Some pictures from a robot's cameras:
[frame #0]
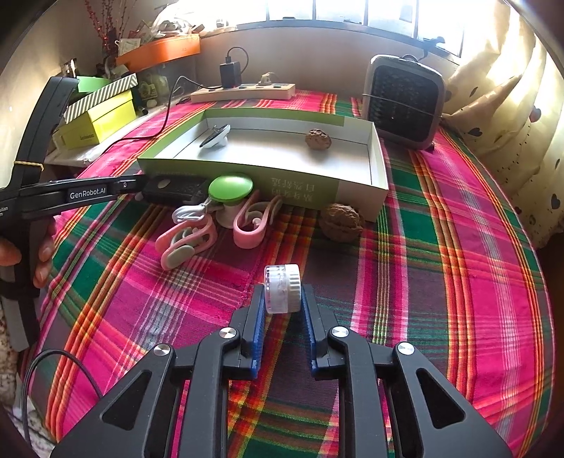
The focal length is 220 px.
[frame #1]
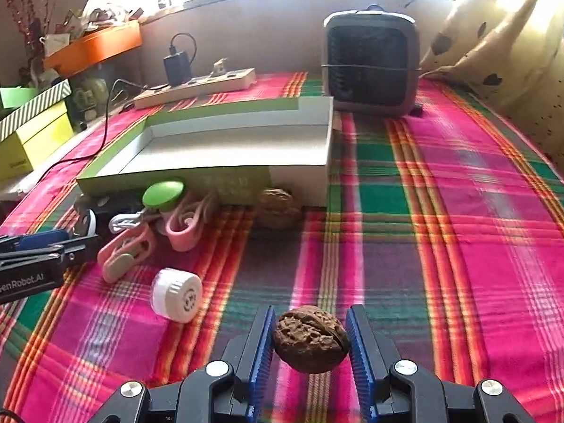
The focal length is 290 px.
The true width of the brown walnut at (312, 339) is 2.8cm.
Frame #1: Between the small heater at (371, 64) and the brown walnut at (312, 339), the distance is 30.4cm.
